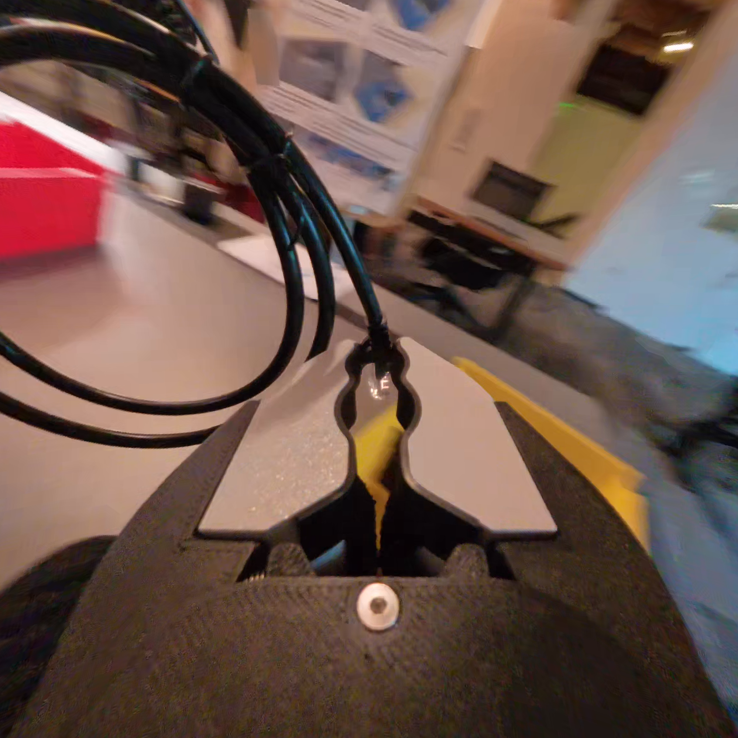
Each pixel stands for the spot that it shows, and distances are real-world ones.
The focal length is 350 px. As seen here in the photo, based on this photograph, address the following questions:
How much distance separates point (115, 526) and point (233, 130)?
0.283 m

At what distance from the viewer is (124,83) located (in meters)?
2.005

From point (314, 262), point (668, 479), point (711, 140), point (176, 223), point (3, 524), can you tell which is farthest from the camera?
point (711, 140)

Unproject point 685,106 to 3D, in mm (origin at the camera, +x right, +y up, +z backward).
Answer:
(3044, 2518, -3257)

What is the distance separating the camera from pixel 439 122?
495mm

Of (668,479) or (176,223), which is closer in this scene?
(176,223)

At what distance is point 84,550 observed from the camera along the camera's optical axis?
0.228 metres

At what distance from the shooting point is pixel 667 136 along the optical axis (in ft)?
11.004

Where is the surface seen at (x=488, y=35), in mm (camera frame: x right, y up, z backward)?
(1685, 4694, -4838)

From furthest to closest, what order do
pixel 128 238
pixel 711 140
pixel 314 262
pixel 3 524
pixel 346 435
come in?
1. pixel 711 140
2. pixel 128 238
3. pixel 3 524
4. pixel 314 262
5. pixel 346 435

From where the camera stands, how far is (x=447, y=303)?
249.2cm

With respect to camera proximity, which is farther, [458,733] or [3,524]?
[3,524]

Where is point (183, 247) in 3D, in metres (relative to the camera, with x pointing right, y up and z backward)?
(-0.313, 0.206, -0.601)

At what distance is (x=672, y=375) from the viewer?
3.269 meters

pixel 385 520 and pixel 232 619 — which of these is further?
pixel 385 520

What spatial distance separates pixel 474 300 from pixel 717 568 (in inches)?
84.89

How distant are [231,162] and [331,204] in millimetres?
3099

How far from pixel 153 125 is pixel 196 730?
10.754 feet

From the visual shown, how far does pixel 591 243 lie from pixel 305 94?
14.499 ft

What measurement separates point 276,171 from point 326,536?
9.1cm

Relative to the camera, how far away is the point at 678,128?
10.617ft

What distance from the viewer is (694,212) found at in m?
3.445

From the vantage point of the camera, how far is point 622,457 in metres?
1.887
